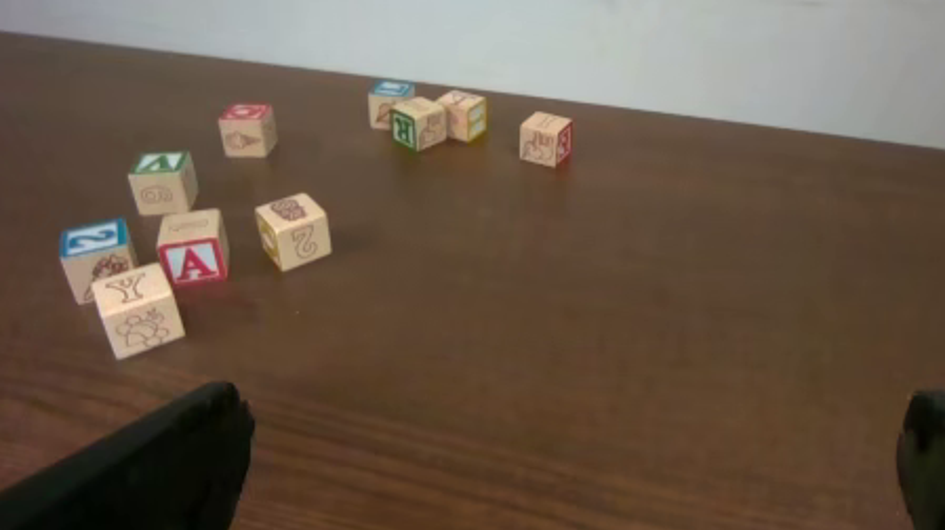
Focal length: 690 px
Prompt: If the wrist camera were aimed at the plain-faced block at (293, 228), which way should it pan to aim at the blue block at (95, 255), right or left?
A) left B) right
Response: A

Prompt: Which direction, right or left, would the plain-faced block at (293, 228) need to go to end up on the other side of the blue block at (95, 255) as seen by the camera?
A) left B) right
Response: A

